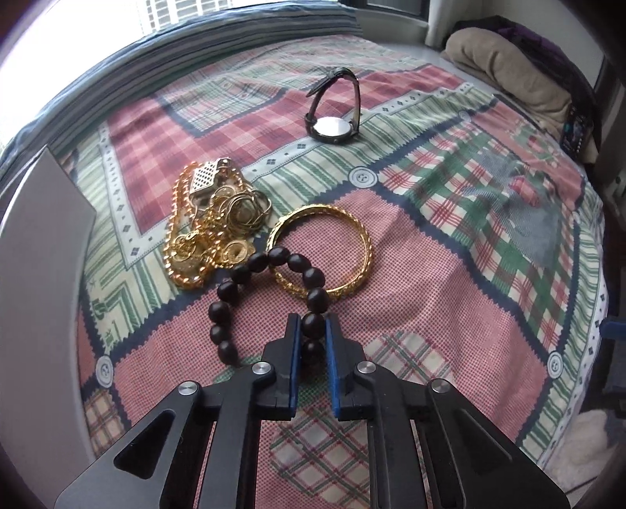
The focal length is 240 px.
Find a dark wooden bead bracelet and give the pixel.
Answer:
(238,275)

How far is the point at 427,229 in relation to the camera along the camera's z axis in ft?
0.52

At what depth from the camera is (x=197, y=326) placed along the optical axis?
5.08 inches

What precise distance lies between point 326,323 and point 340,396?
2.06 inches

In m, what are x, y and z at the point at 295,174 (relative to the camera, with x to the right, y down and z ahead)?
(-0.013, -0.068, 0.184)

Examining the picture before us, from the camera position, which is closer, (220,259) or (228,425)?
(228,425)

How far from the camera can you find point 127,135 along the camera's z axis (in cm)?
23.8

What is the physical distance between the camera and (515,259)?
0.15 meters

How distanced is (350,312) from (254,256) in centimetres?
6.4

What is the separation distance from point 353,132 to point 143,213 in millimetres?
205

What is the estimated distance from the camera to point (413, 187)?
6.82 inches

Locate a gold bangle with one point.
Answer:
(346, 291)

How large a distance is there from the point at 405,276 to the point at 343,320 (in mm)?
48

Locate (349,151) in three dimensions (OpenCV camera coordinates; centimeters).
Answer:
(3.4, -9.5, 19.6)

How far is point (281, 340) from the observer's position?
9.6 cm

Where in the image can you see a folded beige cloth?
[508, 71]

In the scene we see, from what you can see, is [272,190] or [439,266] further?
[272,190]

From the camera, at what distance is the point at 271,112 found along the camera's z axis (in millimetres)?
236

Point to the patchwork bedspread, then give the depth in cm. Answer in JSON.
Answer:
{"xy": [430, 275], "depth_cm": 14.2}

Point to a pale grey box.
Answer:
(43,242)

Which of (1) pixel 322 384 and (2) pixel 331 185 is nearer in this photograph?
(1) pixel 322 384

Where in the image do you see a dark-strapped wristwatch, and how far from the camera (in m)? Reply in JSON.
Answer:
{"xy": [335, 126], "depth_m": 0.208}

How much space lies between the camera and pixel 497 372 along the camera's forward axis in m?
0.10
